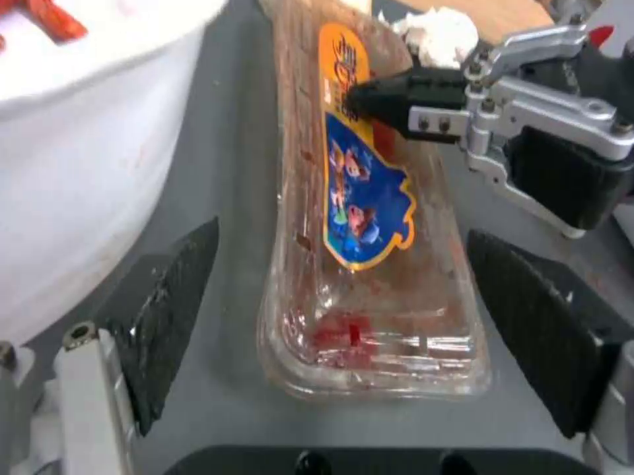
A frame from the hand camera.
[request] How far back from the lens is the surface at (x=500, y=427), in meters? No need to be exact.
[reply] 0.18 meters
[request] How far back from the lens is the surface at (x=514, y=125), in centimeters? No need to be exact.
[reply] 16 centimeters
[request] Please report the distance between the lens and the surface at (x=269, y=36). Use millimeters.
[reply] 242 millimeters
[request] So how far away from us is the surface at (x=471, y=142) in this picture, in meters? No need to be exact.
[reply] 0.17 meters
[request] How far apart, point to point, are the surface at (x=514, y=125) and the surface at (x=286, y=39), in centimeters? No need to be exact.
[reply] 13 centimeters
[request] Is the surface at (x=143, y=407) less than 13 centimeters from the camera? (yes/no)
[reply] Yes
